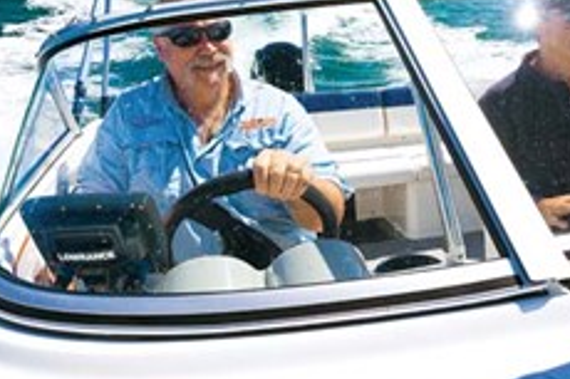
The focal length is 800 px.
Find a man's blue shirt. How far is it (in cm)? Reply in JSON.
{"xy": [187, 162], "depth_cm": 183.1}
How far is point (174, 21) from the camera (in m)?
1.827
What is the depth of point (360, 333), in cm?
130.5
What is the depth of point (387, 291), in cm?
134.9
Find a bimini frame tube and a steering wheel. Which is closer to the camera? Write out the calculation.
Bimini frame tube: pixel (100, 13), depth: about 267.8 cm
Steering wheel: pixel (236, 226), depth: about 166.8 cm
Comparison: 166.8 < 267.8
Closer: steering wheel
